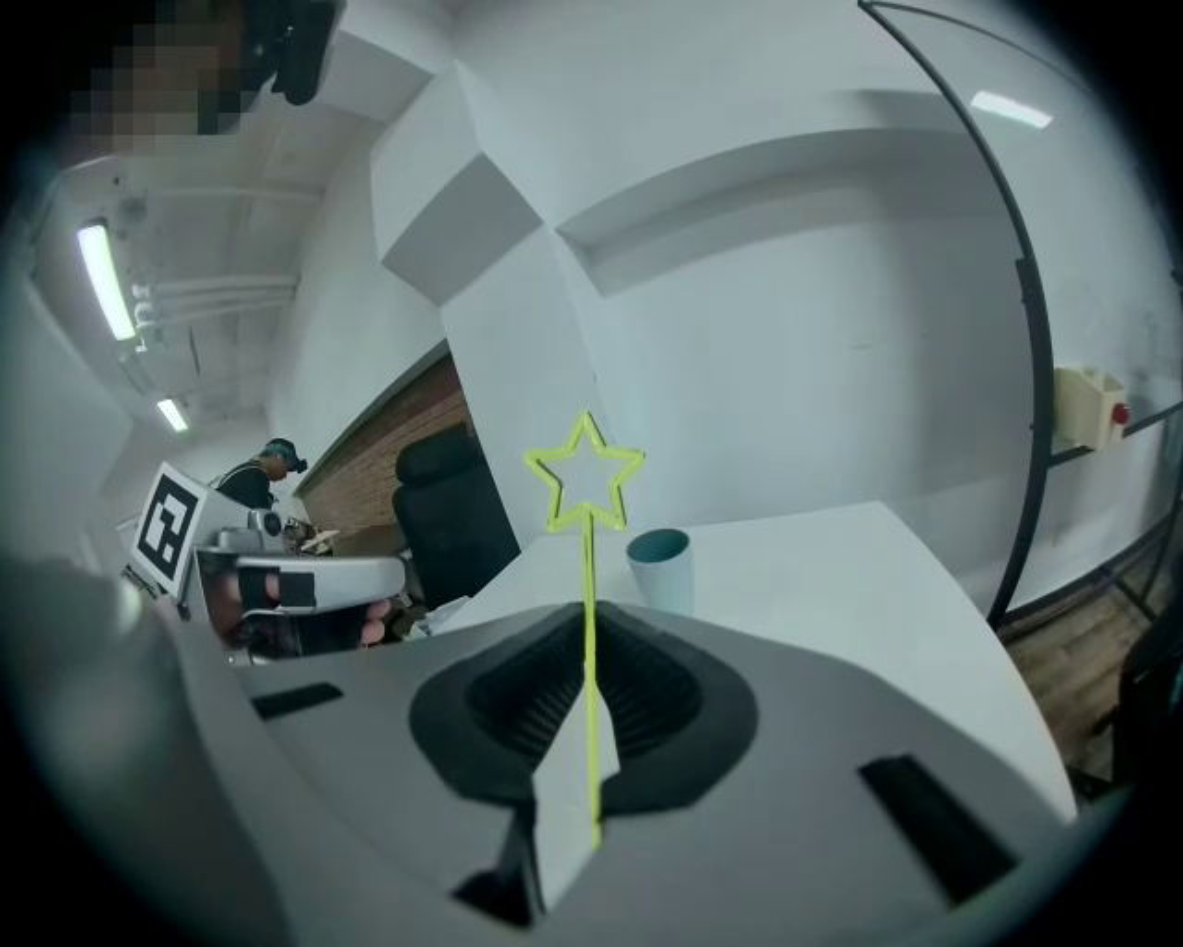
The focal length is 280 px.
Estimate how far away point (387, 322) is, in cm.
87.6
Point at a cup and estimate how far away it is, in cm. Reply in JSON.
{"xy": [660, 566], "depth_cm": 28.7}
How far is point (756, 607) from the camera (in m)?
0.309
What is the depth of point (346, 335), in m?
1.032
